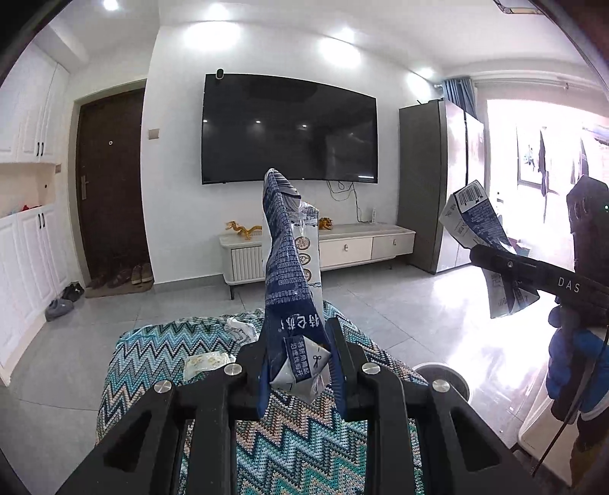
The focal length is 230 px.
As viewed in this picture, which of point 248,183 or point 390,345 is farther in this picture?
point 248,183

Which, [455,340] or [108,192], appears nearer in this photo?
[455,340]

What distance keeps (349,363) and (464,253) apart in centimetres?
278.6

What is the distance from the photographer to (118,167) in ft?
5.410

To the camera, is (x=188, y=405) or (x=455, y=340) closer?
(x=188, y=405)

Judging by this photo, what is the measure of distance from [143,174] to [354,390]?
1.873 m

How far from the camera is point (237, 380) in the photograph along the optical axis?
0.235 feet

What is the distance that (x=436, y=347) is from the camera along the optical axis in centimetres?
109.2

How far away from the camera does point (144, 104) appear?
1151 mm

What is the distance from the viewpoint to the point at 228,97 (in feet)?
4.348

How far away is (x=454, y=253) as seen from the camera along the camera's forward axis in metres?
2.067

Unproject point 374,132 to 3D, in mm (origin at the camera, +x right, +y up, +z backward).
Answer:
(696, 1246, -1874)

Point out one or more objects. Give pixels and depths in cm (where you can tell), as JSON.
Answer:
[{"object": "crushed blue-and-white milk carton", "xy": [291, 274], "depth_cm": 9.9}, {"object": "blue glove", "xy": [558, 364]}, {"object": "zigzag-patterned rug", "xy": [152, 365], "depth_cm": 38.8}, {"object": "crumpled white wrapper", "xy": [205, 362], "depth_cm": 38.8}]

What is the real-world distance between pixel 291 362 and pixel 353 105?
87.96 inches

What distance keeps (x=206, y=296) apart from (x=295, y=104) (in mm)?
1645

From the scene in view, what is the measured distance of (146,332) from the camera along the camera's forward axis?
48.6cm

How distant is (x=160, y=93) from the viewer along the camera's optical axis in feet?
3.830

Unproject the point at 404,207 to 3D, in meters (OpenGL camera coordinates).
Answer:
(1.106, 0.615, -2.268)
